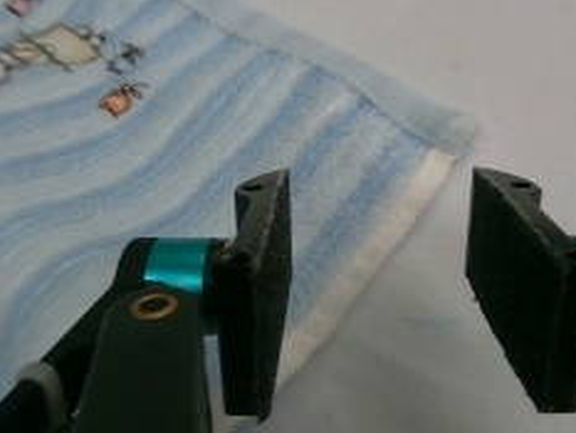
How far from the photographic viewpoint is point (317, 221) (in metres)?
0.143

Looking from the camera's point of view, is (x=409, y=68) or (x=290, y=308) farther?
(x=409, y=68)

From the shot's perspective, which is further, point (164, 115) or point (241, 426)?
point (164, 115)

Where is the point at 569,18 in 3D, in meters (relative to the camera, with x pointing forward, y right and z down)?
(0.165, 0.091, -0.064)

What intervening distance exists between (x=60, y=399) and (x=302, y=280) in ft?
0.248

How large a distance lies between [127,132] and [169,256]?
95mm

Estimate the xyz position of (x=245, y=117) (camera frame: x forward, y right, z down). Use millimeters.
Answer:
(163, -12, -30)

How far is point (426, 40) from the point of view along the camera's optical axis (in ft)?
0.552

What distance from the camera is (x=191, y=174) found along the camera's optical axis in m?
0.156

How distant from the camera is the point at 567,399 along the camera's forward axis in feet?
0.233

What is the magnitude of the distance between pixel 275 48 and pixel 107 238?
80mm

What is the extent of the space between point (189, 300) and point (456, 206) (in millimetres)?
90

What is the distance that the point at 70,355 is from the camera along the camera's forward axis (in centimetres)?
6.9

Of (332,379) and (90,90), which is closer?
(332,379)

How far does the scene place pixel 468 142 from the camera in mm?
148

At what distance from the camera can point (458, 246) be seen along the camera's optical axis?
13.4 centimetres

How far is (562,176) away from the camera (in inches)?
5.46

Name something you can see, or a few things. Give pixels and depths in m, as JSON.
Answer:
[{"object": "hem", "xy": [384, 233], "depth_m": 0.139}]
